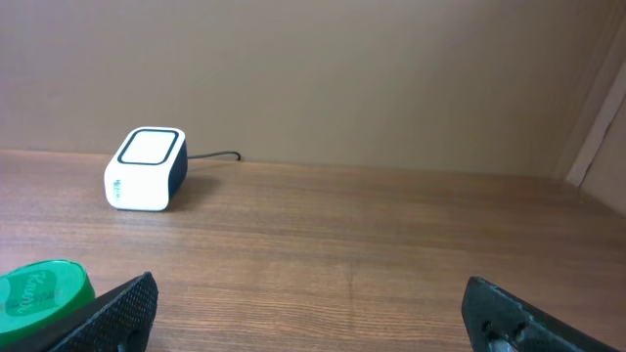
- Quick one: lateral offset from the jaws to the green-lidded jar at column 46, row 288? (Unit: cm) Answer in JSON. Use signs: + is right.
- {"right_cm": -18.2}
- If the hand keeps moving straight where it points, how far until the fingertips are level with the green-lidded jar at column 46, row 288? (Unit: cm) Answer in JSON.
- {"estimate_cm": 9.1}
